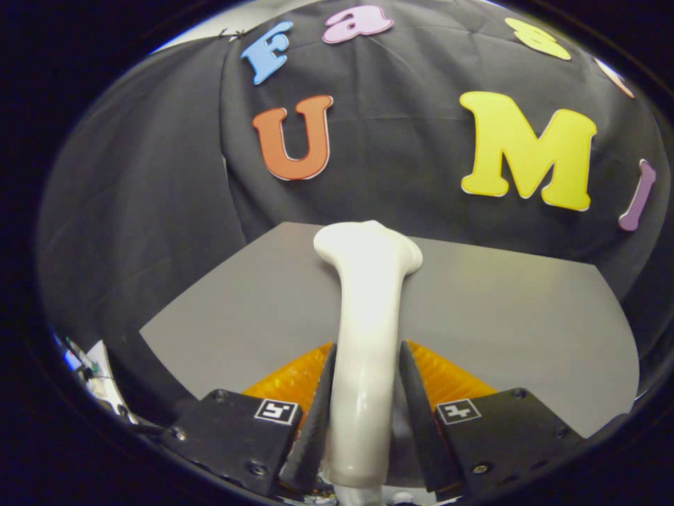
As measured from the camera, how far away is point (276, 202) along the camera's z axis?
68.7 centimetres

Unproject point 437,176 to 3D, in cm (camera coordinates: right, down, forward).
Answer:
(22.9, -21.1, 46.5)

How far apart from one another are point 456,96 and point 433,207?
338mm

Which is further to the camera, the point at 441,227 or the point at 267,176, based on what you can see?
the point at 267,176

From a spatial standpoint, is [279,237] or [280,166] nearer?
[279,237]

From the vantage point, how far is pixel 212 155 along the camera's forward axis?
25.74 inches

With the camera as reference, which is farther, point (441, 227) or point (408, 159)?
point (441, 227)

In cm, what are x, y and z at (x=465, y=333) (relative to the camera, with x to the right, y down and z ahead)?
(9.2, 6.9, 13.7)

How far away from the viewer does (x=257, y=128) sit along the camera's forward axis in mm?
587

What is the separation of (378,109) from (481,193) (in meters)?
0.341

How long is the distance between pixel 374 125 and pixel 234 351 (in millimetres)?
552

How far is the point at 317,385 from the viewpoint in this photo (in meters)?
0.096

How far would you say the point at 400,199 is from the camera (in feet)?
1.773

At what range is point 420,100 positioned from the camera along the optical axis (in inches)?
14.63

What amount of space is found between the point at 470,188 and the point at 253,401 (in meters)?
0.573

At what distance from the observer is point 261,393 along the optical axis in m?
0.082

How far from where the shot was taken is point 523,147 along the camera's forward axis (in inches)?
12.45

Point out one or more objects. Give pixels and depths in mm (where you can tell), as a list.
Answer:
- white garment steamer (366, 309)
- grey table (515, 316): 140 mm
- orange garment (291, 383): 96 mm
- black cloth wall (150, 211)
